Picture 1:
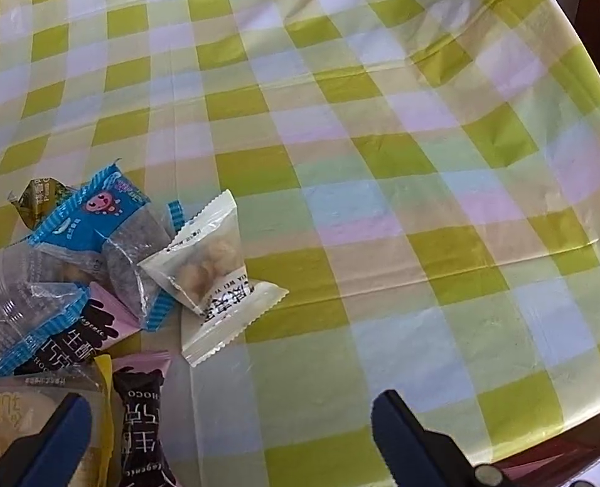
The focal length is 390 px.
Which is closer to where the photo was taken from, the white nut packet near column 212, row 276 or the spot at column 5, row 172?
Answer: the white nut packet near column 212, row 276
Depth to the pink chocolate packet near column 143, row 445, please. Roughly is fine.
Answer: about 5 inches
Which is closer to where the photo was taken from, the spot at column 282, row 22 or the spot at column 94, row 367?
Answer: the spot at column 94, row 367
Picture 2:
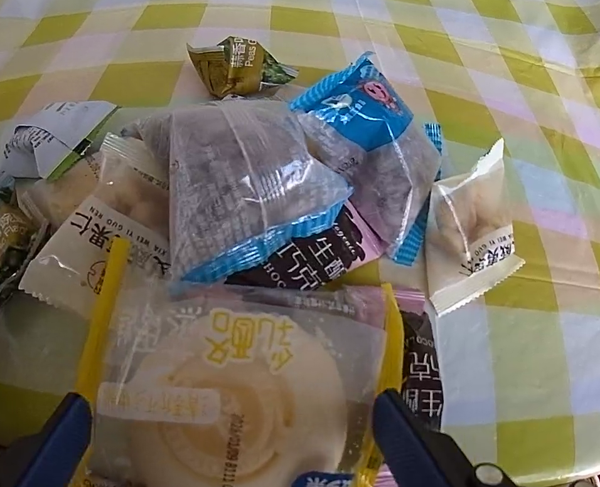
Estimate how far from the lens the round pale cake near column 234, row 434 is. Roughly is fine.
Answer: about 4 inches
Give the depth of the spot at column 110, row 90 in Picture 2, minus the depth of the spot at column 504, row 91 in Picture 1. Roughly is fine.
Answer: -4 inches
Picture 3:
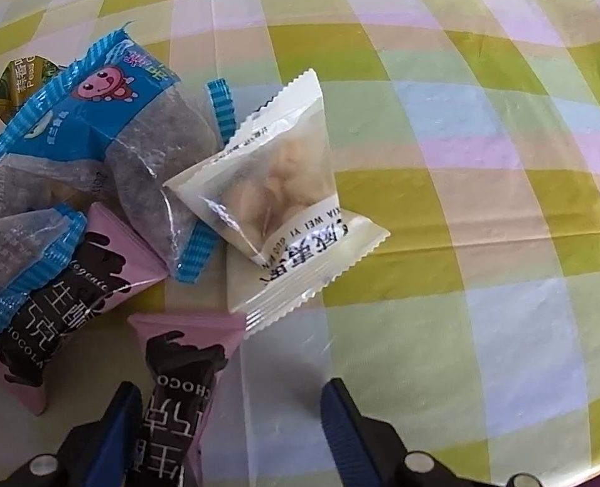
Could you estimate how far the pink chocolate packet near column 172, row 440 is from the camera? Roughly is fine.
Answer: about 4 inches
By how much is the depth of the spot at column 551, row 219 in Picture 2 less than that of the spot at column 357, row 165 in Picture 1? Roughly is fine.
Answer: 3 inches
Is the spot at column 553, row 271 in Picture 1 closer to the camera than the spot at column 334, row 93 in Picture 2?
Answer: nope
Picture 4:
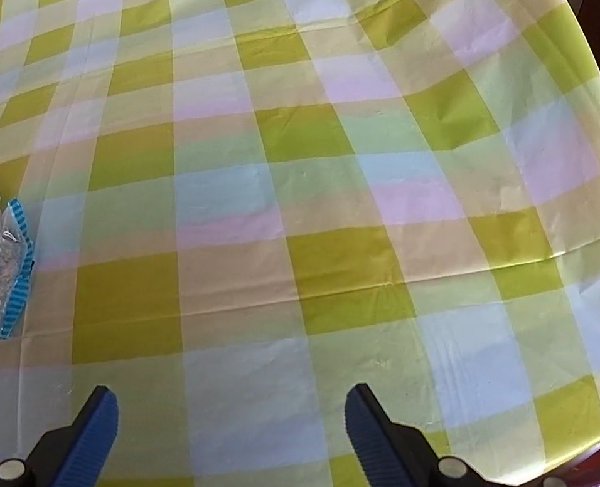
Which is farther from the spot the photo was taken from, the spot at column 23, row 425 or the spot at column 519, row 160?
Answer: the spot at column 519, row 160
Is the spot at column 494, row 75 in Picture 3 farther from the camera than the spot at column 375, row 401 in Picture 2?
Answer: yep
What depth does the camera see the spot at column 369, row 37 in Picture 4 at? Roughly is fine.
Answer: about 12 inches
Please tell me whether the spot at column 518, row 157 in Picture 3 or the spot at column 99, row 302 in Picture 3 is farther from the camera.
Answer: the spot at column 518, row 157 in Picture 3
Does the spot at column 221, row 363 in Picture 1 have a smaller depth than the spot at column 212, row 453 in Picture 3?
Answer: nope
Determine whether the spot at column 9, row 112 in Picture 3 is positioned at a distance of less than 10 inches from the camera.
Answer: yep
